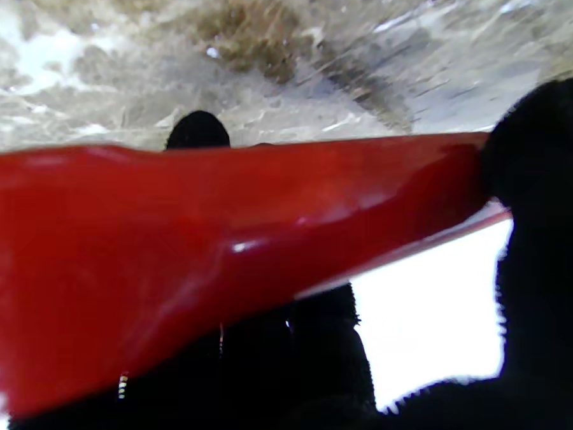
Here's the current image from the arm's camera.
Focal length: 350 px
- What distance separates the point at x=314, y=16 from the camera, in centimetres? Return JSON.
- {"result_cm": 8.7}
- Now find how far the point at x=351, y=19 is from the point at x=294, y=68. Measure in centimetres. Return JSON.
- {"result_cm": 2.1}
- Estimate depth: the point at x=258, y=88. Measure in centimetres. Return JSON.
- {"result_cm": 11.2}
